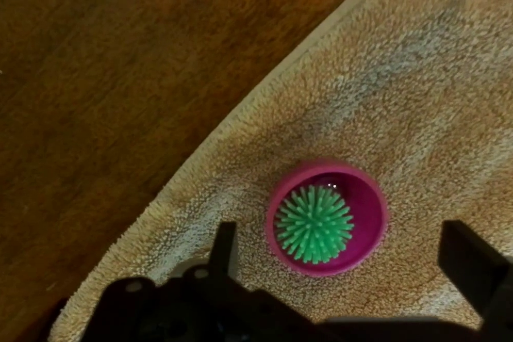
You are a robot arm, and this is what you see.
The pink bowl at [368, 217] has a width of 5.9 cm.
